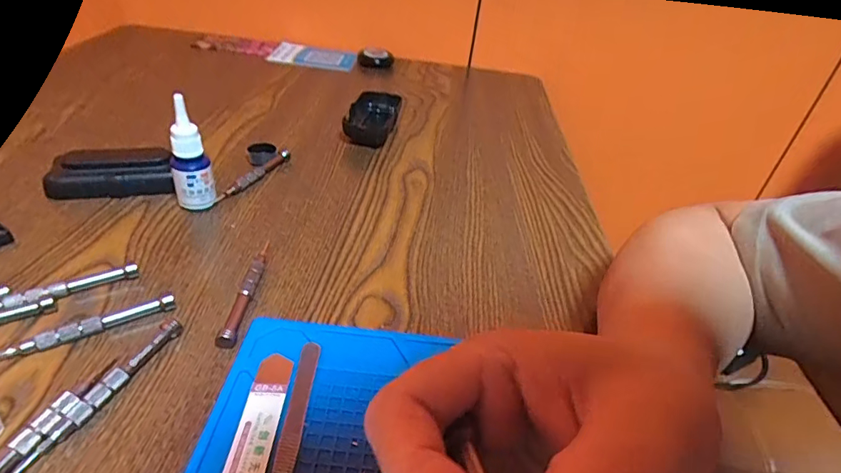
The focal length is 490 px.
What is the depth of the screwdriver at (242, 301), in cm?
34.1
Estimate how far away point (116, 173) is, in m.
0.400
